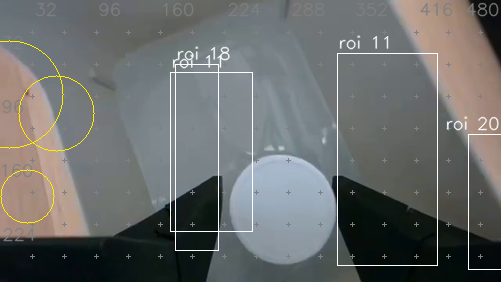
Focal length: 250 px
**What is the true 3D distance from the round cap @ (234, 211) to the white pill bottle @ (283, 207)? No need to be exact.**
16 millimetres

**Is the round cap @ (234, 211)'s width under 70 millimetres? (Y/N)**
Y

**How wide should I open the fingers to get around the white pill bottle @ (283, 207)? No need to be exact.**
35 millimetres

